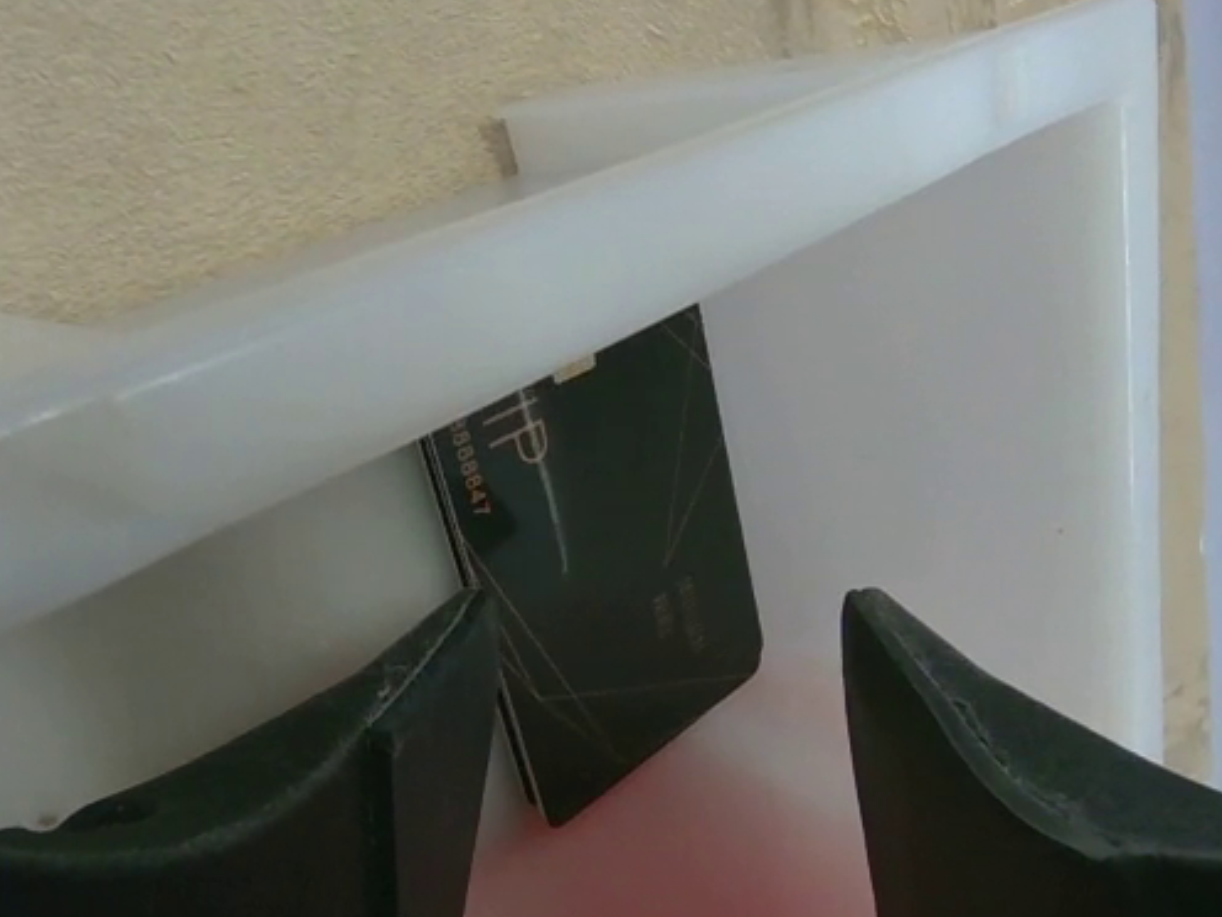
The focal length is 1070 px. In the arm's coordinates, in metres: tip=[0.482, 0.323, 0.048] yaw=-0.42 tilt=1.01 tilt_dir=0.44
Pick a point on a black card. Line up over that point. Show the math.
Black card: at (585, 479)
Where the gripper would land: (554, 574)
Gap right in the image ≈ 0.006 m
Gap up in the image ≈ 0.014 m
Image right, in the arm's axes = (cos(yaw), sin(yaw)) = (cos(-0.42), sin(-0.42)) = (0.913, -0.408)
Image up, in the arm's axes = (-sin(yaw), cos(yaw)) = (0.408, 0.913)
Move = gap right × image right + gap up × image up = 0.006 × (0.913, -0.408) + 0.014 × (0.408, 0.913) = (0.011, 0.010) m
New position = tip + move = (0.482, 0.323) + (0.011, 0.010) = (0.493, 0.333) m
Length of the move = √(0.011² + 0.010²) = 0.015 m
Lined up to begin with (within 0.02 m)? 0.015 < 0.02, so yes
